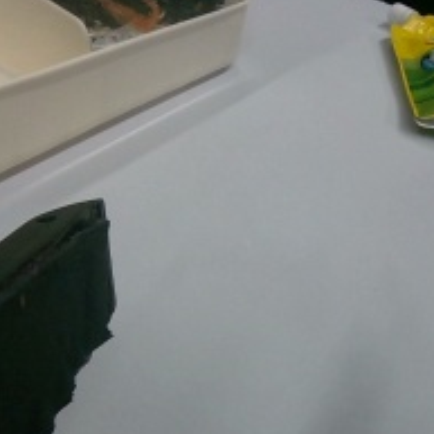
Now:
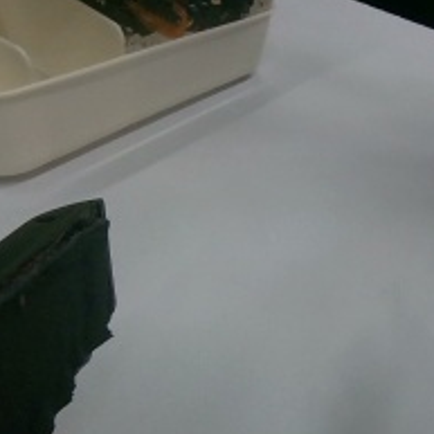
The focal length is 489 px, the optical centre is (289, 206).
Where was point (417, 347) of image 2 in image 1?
[397, 355]
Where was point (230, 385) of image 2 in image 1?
[203, 403]
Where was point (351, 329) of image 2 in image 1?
[330, 338]
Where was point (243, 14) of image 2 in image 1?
[218, 5]
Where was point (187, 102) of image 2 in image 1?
[162, 97]
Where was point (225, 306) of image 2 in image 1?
[199, 318]
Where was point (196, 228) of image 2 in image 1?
[170, 233]
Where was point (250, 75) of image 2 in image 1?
[228, 67]
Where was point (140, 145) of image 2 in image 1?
[112, 145]
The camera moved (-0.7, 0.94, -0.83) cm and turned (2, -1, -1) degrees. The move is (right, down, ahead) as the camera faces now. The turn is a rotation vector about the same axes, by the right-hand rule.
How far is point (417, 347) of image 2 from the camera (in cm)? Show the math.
Same point in image 1: (397, 355)
Lens distortion: small
With the camera's turn undone = (397, 355) rotated by (-2, 1, 1) degrees = (404, 376)
Parallax in y = 376 - 347 = 29 px
Pixels from centre = 376 - 206 = 170 px
Depth = (focal length * move down - pixels from centre * move ahead) / parallax = (489 * 0.94 - 170 * (-0.83)) / 29 = (459.66 - (-141.1)) / 29 = 600.76 / 29 = 20.7 cm
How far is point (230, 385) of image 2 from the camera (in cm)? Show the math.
Same point in image 1: (203, 403)
Lens distortion: small
With the camera's turn undone = (203, 403) rotated by (-2, 1, 1) degrees = (207, 421)
Parallax in y = 421 - 385 = 36 px
Pixels from centre = 421 - 206 = 215 px
Depth = (focal length * move down - pixels from centre * move ahead) / parallax = (489 * 0.94 - 215 * (-0.83)) / 36 = (459.66 - (-178.45)) / 36 = 638.11 / 36 = 17.7 cm
